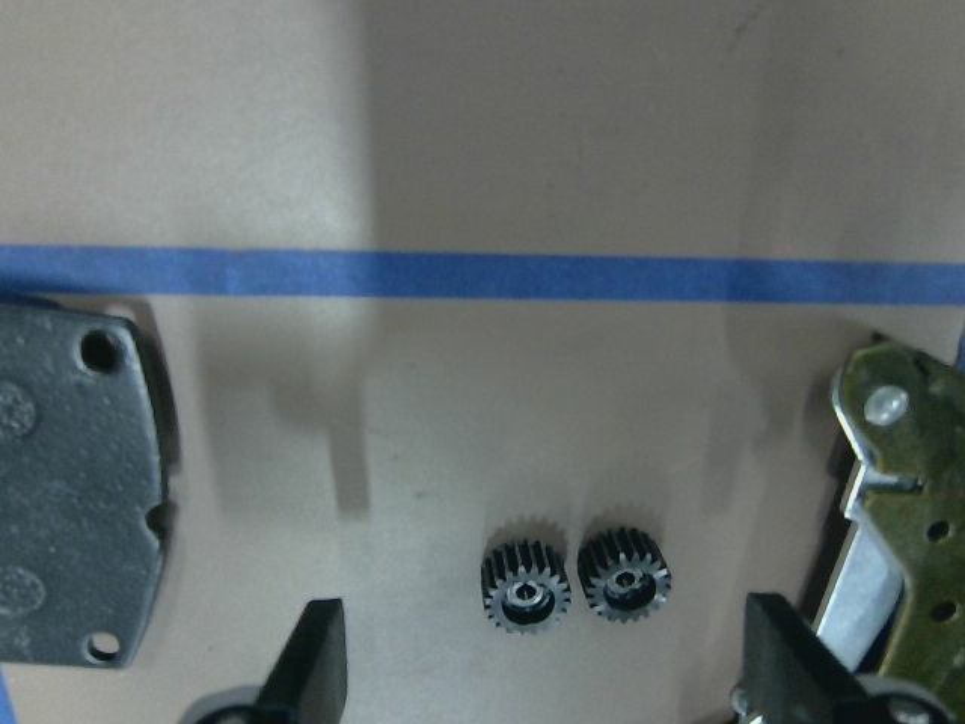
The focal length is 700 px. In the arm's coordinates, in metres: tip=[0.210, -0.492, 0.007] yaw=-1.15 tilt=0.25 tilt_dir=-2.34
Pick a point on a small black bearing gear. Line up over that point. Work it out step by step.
Small black bearing gear: pixel (528, 596)
Where the gripper would land: (534, 590)
Gap right in the image ~ -0.002 m
Gap up in the image ~ -0.005 m
Image right, in the arm's axes = (cos(yaw), sin(yaw)) = (cos(-1.15), sin(-1.15)) = (0.408, -0.913)
Image up, in the arm's axes = (-sin(yaw), cos(yaw)) = (0.913, 0.408)
Move = gap right * image right + gap up * image up = -0.002 * (0.408, -0.913) + (-0.005) * (0.913, 0.408) = (-0.005, 0.000) m
Goal = tip + move = (0.210, -0.492) + (-0.005, 0.000) = (0.205, -0.492) m
Distance to move = sqrt((-0.005)**2 + 0.000**2) = 0.005 m
Lined up before the move (within 0.02 m)? 0.005 < 0.02, so yes
